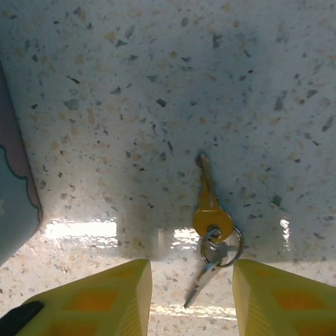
**Range to the brass key at (208, 203)? Use inches.**
Approx. 3.5 in

**Distance of the point at (232, 79) relative to the point at (18, 37)? Use inches.**
Approx. 2.5 in

**Would you say the point at (227, 276) sits under 2 in away from the camera?**
No

**Quick sanity check: the point at (229, 165) more than 2.1 in out from the camera?**
Yes

